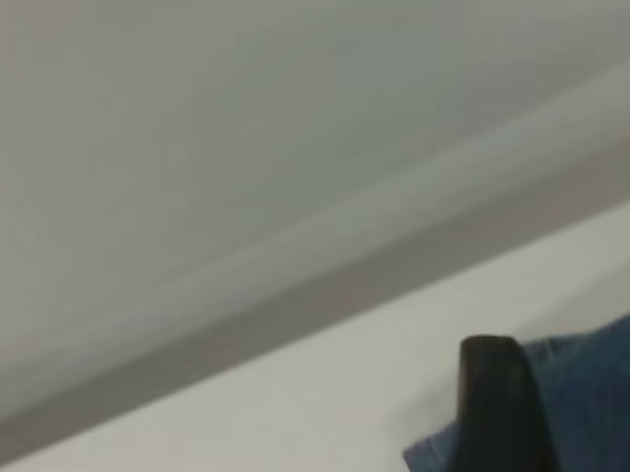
Q: What's the camera depth reading for pixel (593,117)?
A: Pixel (593,117) sits about 19.6 inches away.
Q: Less than 10 inches from the camera: is that where pixel (131,357) is?
A: No
Q: Can you tell how far pixel (108,464) is from the camera?
A: Pixel (108,464) sits about 21.8 inches away.
